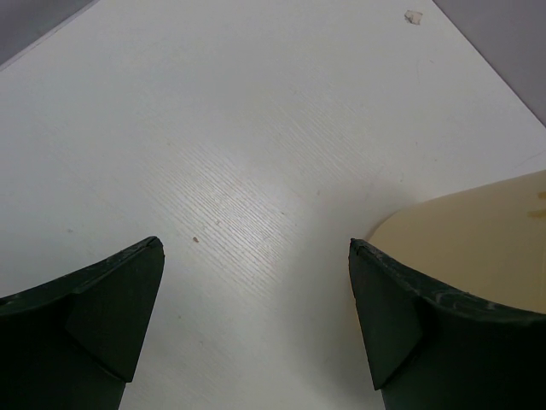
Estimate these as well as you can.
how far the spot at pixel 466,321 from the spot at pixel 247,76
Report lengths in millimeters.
Roughly 378 mm.
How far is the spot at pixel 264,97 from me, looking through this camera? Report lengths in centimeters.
Roughly 39.4 cm.
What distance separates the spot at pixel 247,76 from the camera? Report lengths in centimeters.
Roughly 39.2 cm.
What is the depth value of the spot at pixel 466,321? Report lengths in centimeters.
Roughly 6.2 cm.
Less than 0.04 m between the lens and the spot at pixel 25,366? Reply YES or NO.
NO.
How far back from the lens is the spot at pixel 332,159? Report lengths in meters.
Roughly 0.408 m.
